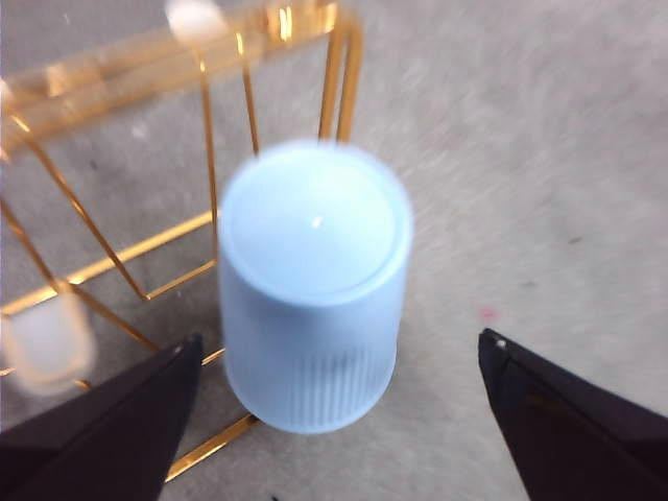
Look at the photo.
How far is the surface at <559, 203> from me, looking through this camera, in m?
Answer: 0.345 metres, roughly.
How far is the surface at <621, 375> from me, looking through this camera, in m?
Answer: 0.286 metres, roughly.
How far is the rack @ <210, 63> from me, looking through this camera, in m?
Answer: 0.156 metres, roughly.
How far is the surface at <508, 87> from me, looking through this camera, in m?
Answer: 0.401 metres, roughly.
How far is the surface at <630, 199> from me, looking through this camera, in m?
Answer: 0.354 metres, roughly.
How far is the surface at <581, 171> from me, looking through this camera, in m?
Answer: 0.362 metres, roughly.
